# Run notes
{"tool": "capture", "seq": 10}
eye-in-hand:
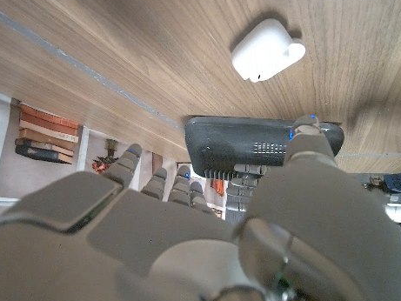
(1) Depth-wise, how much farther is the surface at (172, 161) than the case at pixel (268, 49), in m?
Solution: 0.649
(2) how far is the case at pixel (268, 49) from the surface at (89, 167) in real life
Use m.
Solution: 0.536
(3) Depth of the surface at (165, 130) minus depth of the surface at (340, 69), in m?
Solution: 0.258
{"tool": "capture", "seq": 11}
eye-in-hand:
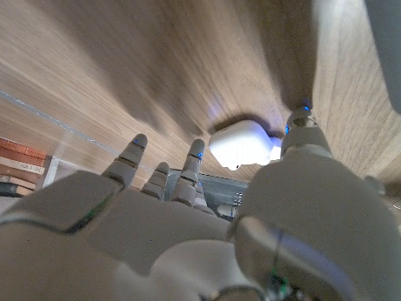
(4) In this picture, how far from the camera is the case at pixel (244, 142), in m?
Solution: 0.160
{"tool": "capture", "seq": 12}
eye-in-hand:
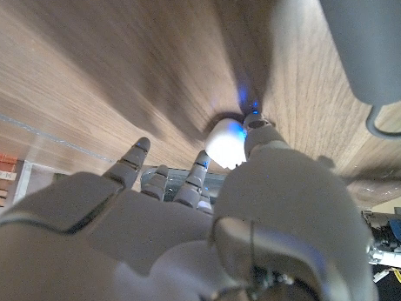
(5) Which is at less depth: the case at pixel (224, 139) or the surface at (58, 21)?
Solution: surface at (58, 21)
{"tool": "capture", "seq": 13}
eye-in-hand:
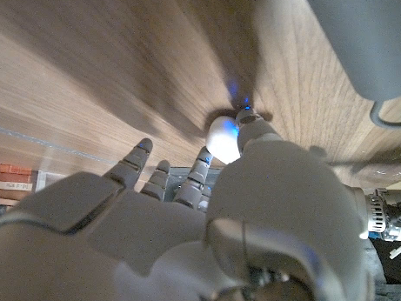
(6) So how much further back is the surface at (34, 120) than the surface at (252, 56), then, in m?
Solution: 0.062
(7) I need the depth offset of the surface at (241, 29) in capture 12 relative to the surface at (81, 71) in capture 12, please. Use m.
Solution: -0.038
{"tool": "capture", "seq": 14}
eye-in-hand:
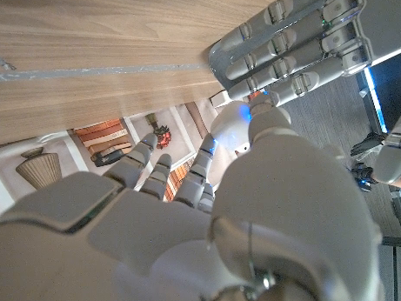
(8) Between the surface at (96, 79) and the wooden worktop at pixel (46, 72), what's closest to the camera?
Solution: wooden worktop at pixel (46, 72)
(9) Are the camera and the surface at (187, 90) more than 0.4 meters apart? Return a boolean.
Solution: true
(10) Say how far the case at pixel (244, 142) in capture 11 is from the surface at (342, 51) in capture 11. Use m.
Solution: 0.081
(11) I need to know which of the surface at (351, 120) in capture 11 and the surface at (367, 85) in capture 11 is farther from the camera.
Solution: surface at (351, 120) in capture 11
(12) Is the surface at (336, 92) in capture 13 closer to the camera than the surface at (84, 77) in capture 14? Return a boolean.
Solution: true
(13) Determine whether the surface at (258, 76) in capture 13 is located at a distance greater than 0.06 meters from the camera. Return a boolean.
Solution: true
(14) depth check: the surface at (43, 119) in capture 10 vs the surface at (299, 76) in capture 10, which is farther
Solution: surface at (43, 119) in capture 10
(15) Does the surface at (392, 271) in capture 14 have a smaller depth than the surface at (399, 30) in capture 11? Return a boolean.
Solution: false
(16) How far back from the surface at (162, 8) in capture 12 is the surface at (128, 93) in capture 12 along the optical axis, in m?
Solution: 0.061
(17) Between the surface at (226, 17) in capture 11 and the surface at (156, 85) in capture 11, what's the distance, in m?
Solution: 0.071
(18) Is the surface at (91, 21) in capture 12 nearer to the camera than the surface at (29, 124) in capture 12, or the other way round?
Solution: surface at (91, 21) in capture 12
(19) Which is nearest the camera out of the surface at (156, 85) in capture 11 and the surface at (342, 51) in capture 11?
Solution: surface at (342, 51) in capture 11
